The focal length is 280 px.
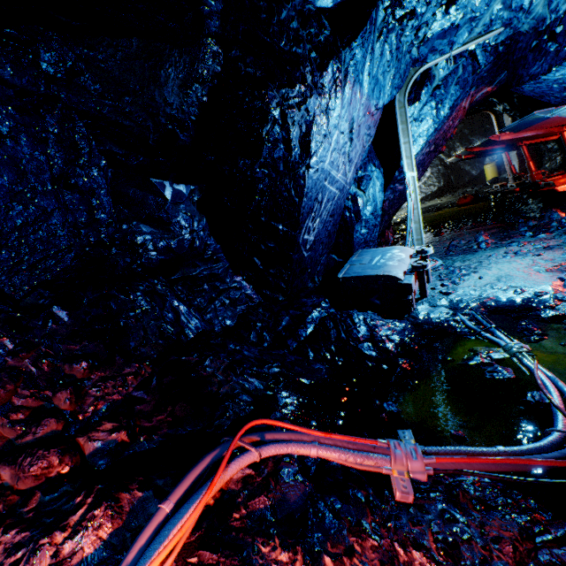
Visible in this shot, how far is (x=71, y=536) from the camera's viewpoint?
4.55ft

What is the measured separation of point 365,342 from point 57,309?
10.4ft

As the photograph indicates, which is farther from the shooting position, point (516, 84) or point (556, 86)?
point (516, 84)

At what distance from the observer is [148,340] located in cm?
266

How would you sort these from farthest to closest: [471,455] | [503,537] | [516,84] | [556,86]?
1. [516,84]
2. [556,86]
3. [471,455]
4. [503,537]

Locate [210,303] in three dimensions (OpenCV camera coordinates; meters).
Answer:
(-0.98, 0.28, 3.85)

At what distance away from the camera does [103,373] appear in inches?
90.9

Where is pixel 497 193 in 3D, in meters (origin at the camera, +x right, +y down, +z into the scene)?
(9.80, -4.10, 12.94)

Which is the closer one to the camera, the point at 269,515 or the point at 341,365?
the point at 269,515

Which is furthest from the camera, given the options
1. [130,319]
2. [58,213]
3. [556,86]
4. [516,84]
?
[516,84]

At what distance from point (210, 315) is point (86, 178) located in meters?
2.05

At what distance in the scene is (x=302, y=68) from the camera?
3.01 m

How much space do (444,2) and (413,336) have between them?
15.0ft

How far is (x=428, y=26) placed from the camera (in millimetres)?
4086

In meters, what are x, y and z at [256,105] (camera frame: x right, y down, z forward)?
(-0.26, -1.75, 2.79)

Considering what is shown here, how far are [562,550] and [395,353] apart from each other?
212 cm

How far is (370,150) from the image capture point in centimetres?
553

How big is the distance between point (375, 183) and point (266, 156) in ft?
10.3

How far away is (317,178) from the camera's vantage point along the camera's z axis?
13.2 ft

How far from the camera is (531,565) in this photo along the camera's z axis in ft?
4.43

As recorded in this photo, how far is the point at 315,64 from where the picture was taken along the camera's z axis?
3.25 m

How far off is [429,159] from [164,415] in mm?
7211

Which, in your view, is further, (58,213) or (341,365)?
(341,365)
